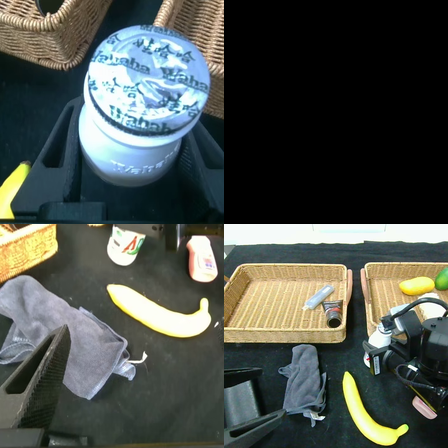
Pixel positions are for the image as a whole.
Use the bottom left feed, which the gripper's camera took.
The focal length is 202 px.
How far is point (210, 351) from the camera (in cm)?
34.4
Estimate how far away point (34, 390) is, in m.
0.076
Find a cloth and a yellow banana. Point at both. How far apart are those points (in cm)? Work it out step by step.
Cloth: at (86, 345), depth: about 23.3 cm
Yellow banana: at (157, 311), depth: about 30.4 cm
Gap across the image: about 10.4 cm
Depth gap = 30.4 - 23.3 = 7.1 cm
Straight-line distance = sqrt(gap across the image^2 + depth gap^2) = sqrt(10.4^2 + 7.1^2) = 12.6 cm
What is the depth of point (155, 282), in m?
0.368
